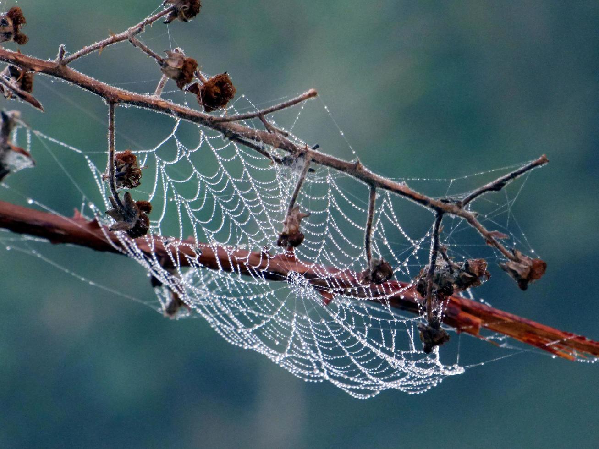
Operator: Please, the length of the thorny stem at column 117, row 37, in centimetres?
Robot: I'd put the thorny stem at column 117, row 37 at 2.9 centimetres.
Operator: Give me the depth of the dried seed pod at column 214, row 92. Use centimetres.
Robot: Its depth is about 19.5 centimetres.
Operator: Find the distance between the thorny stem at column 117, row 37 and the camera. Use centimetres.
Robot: 19.4 centimetres from the camera.
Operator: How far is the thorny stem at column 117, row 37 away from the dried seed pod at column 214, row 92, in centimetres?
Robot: Roughly 2.6 centimetres in a straight line.
